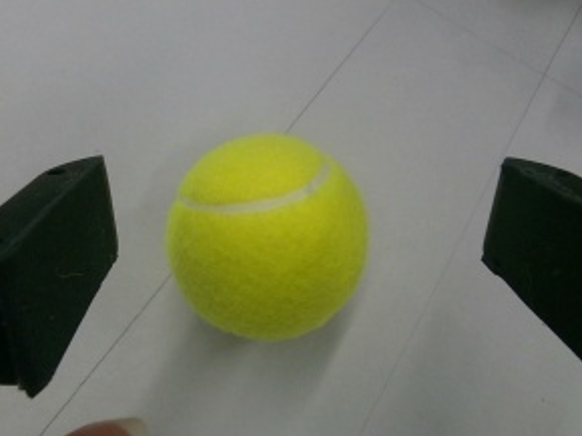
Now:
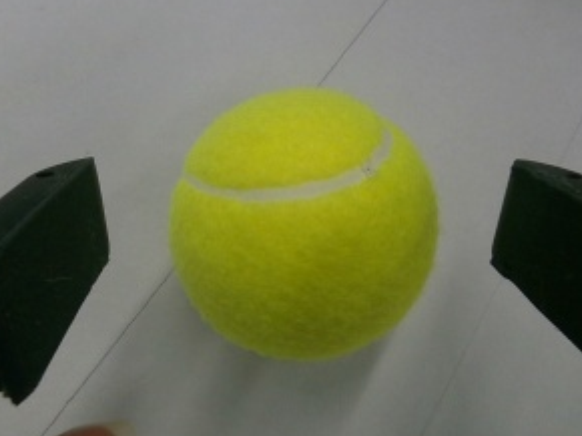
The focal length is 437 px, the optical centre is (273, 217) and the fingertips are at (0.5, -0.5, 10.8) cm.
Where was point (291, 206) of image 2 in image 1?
[254, 215]
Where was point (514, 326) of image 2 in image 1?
[449, 322]
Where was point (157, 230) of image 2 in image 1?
[155, 246]
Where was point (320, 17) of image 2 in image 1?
[288, 76]
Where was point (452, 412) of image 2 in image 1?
[398, 392]
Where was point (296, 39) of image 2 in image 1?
[268, 94]
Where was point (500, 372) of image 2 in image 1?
[438, 360]
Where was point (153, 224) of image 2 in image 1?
[152, 241]
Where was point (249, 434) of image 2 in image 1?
[230, 410]
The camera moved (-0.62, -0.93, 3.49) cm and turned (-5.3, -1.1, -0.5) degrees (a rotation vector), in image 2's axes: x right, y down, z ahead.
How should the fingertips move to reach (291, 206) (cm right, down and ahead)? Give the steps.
Same point in image 1: (254, 215)
Lens distortion: small
With the camera's turn undone = (254, 215) rotated by (5.3, 1.1, 0.5) degrees = (263, 174)
Disparity in y = 174 − 206 = -32 px
Pixels from centre = 174 − 217 = -43 px
Depth = (focal length × move down − pixels from centre × move ahead) ÷ disparity = (437 × (-0.93) − (-43) × 3.49) ÷ (-32) = (-406.41 − (-150.07)) ÷ (-32) = -256.34 ÷ (-32) = 8.0 cm
Right of the camera = (x − centre x) × depth ÷ focal length = (291 − 273) × 8.0 ÷ 437 = 0.3 cm
Down from the camera = (y − centre y) × depth ÷ focal length = (206 − 217) × 8.0 ÷ 437 = -0.2 cm
From the fingertips = (right, down, depth) − fingertips = (0.3, -0.2, 8.0) − (0.5, -0.5, 10.8) = (-0.2, 0.3, -2.8) cm
Is that point where the fingertips would close? maybe
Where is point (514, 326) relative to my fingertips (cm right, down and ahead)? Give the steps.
Same point in image 1: (449, 322)
Lens distortion: small
With the camera's turn undone = (449, 322) rotated by (5.3, 1.1, 0.5) degrees = (455, 282)
Disparity in x = 455 − 514 = -59 px
Pixels from centre = 455 − 273 = 182 px
Depth = (focal length × move right − pixels from centre × move ahead) ÷ disparity = (437 × (-0.62) − 182 × 3.49) ÷ (-59) = (-270.94 − 635.18) ÷ (-59) = -906.12 ÷ (-59) = 15.4 cm
Right of the camera = (x − centre x) × depth ÷ focal length = (514 − 273) × 15.4 ÷ 437 = 8.5 cm
Down from the camera = (y − centre y) × depth ÷ focal length = (326 − 217) × 15.4 ÷ 437 = 3.8 cm
From the fingertips = (right, down, depth) − fingertips = (8.5, 3.8, 15.4) − (0.5, -0.5, 10.8) = (8.0, 4.3, 4.6) cm
Is that point where the fingertips would close? no
